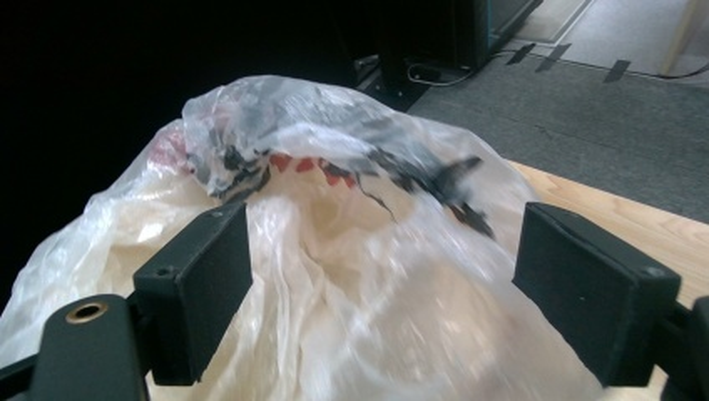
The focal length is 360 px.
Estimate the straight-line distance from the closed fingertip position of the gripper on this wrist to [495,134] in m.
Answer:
1.431

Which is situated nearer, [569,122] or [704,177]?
[704,177]

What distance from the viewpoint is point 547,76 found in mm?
1525

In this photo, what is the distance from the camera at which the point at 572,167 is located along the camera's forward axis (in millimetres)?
1219

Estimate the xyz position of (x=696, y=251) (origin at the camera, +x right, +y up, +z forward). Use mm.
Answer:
(362, -53, 380)

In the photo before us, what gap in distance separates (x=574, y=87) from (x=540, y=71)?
6.84 inches

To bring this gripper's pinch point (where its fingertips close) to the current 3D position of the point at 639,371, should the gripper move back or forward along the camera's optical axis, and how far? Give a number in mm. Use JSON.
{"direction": "back", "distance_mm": 45}

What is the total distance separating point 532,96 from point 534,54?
0.957 ft

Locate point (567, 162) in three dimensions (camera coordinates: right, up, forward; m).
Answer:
(0.736, 0.133, 1.236)

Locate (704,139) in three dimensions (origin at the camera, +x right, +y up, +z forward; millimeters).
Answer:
(1109, 196, 1138)

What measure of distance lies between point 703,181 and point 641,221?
3.124 ft

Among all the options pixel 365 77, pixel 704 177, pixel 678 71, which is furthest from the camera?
pixel 365 77

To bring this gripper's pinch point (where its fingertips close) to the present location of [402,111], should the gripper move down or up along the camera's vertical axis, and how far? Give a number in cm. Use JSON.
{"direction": "up", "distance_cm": 40.7}

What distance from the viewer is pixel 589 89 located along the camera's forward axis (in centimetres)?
140.9

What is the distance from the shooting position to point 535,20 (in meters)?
1.781

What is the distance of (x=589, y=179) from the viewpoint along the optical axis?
3.855ft

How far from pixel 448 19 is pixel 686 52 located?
0.882 m

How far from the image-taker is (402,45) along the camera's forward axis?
5.467ft

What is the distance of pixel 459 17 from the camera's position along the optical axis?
58.24 inches

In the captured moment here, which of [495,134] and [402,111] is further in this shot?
[402,111]

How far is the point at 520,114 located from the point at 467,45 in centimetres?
39.2

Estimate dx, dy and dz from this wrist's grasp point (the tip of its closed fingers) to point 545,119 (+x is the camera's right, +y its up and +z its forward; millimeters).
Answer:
(729, 323, 1268)

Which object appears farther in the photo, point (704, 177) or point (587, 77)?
point (587, 77)

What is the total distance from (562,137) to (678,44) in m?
0.526

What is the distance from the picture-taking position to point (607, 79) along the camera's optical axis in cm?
141.1

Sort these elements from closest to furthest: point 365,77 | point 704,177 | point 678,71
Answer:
point 704,177
point 678,71
point 365,77

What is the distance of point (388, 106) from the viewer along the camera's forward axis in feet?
5.391
